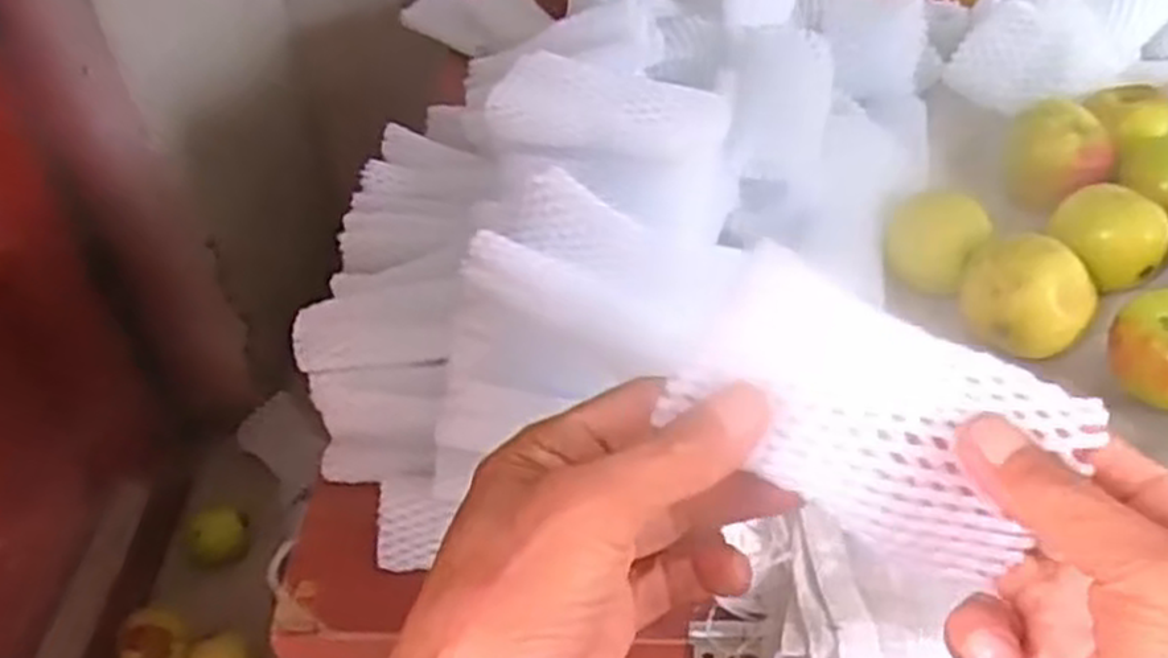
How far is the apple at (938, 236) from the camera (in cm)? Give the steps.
Endpoints: (885, 233), (992, 233)
True span ≈ 6.3 cm
Span in the image = 992 − 885 = 107 px
Focal length ≈ 1020 px
Distance from the camera = focal length × true span / span in the image = 1020 × 6.3 / 107 = 60.1 cm
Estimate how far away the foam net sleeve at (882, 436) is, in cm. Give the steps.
Endpoints: (727, 295), (1088, 471)
True span ≈ 12.7 cm
Span in the image = √((1088 − 727)² + (471 − 295)²) = 402 px
Distance from the camera = focal length × true span / span in the image = 1020 × 12.7 / 402 = 32.2 cm
